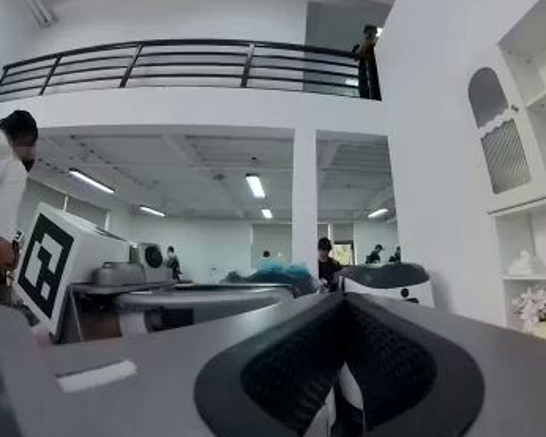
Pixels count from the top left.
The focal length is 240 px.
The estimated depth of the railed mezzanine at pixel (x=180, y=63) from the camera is 2.735 m.
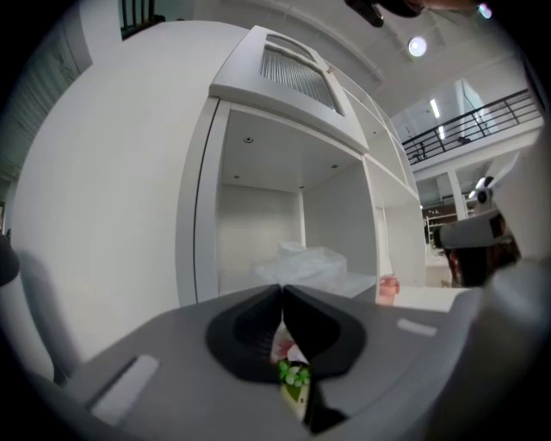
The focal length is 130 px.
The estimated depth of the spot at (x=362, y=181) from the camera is 0.231 m.
